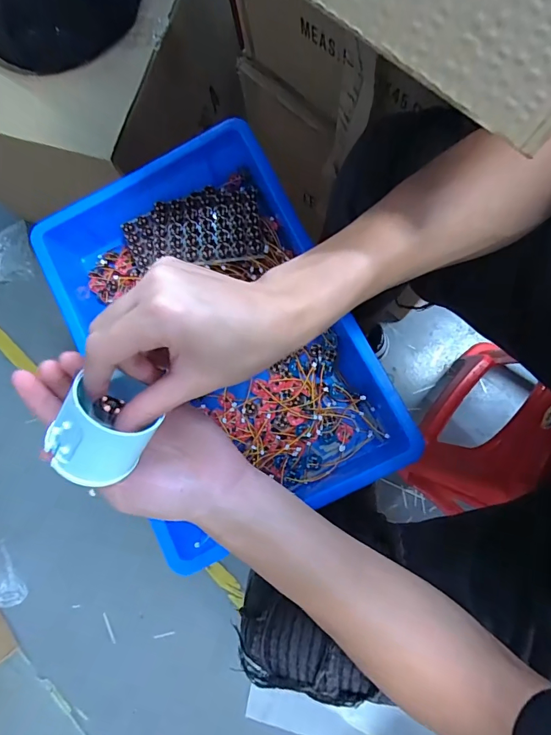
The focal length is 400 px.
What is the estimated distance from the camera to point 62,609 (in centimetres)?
96.0

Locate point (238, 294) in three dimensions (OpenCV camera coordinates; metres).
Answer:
(-0.021, -0.041, 0.228)

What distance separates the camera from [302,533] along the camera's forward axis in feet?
0.924

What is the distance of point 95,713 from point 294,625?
946 millimetres

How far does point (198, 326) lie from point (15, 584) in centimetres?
110.3

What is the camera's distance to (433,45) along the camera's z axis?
182mm

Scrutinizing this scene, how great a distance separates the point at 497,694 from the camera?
0.802ft

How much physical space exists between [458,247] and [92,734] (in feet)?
4.081

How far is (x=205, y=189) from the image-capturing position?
0.519 m

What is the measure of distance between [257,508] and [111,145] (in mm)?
549

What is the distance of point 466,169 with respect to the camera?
0.821ft

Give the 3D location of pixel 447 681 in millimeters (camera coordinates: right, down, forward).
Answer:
(107, 195, 251)

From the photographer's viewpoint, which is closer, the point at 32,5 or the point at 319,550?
the point at 319,550

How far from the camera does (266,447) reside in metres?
0.481

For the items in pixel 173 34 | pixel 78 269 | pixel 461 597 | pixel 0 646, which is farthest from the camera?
pixel 0 646

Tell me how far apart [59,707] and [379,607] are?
1069 millimetres

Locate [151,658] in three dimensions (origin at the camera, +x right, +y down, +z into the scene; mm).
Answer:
(-295, 693, 960)

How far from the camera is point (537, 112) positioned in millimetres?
174

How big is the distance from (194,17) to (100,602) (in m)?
1.183

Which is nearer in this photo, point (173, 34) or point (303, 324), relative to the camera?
point (303, 324)

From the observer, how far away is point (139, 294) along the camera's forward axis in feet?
0.664

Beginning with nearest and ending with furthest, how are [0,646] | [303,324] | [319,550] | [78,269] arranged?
[303,324], [319,550], [78,269], [0,646]

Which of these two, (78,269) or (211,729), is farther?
(211,729)
